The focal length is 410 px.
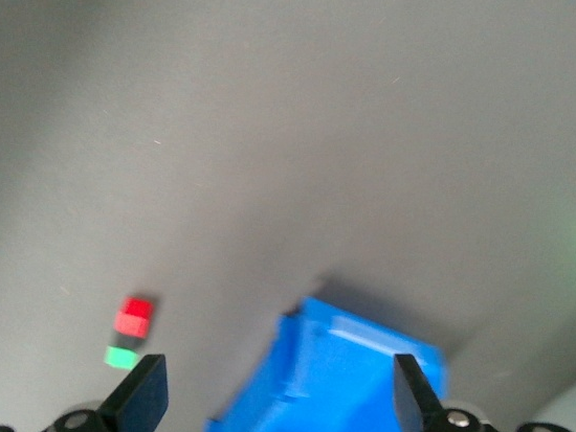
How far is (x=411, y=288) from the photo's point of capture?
618 mm

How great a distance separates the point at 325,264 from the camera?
584mm

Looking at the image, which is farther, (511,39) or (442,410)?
(511,39)

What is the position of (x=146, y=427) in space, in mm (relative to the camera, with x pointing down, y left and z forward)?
(71, 48, 134)

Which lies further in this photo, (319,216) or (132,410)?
(319,216)

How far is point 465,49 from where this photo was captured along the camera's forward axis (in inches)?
18.60

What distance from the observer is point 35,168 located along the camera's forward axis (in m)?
0.484

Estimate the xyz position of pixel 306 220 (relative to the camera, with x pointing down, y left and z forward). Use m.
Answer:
(0.006, -0.025, 0.549)

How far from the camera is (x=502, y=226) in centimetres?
58.7

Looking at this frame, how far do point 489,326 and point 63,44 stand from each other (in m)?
0.728

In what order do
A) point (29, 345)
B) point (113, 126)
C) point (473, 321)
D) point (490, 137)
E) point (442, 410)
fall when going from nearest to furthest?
point (442, 410) → point (113, 126) → point (490, 137) → point (29, 345) → point (473, 321)

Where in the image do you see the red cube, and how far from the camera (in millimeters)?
[134,317], 567 millimeters

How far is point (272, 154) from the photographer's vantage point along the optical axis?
1.656 ft

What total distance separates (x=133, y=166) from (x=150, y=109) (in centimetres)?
7.4

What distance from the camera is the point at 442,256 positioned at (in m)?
0.600

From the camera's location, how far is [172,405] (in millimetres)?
677

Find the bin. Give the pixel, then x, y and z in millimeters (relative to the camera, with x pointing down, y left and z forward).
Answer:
[326, 394], at (310, -66, 688)

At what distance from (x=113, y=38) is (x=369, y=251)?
1.350 feet

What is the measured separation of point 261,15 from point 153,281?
0.369 metres
